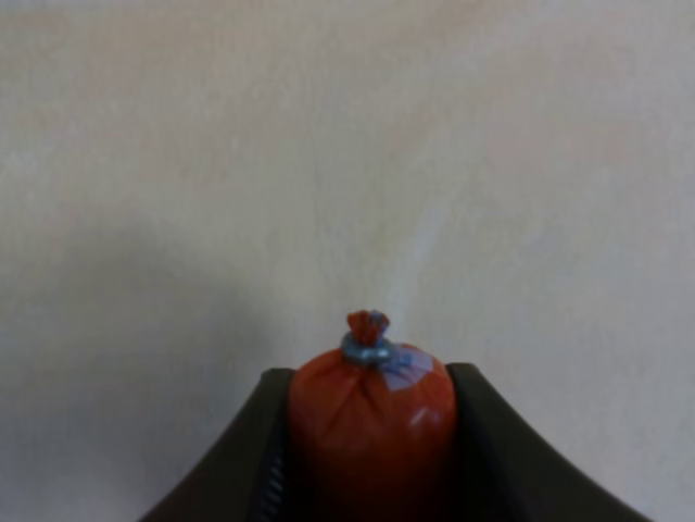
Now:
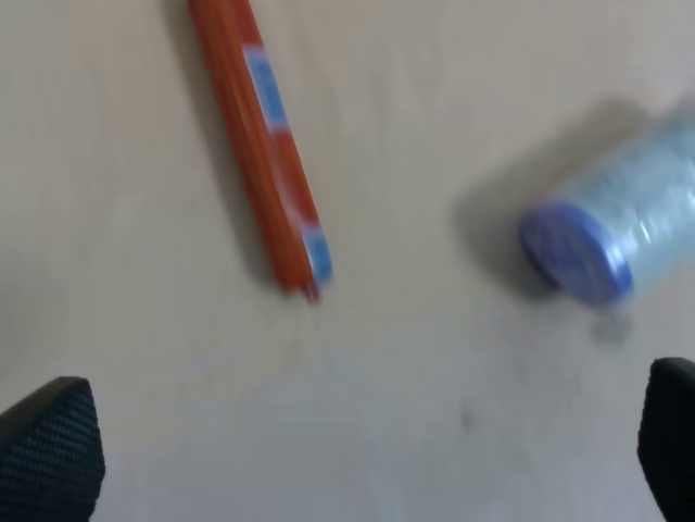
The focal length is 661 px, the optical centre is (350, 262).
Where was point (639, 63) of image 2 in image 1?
out of view
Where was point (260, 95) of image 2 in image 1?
out of view
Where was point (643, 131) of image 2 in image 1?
out of view
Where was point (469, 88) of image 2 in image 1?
out of view
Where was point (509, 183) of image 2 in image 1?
out of view
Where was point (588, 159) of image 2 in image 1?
out of view
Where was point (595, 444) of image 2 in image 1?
out of view
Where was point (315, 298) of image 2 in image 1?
out of view
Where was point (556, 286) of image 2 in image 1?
out of view
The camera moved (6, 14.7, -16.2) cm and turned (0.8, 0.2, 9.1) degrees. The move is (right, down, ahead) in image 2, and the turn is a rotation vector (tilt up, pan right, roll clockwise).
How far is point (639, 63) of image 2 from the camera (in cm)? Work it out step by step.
In image 1: out of view, so can't triangulate
Estimated depth: about 37.0 cm
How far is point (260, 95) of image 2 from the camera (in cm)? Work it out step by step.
In image 1: out of view, so can't triangulate
Estimated depth: about 29.9 cm
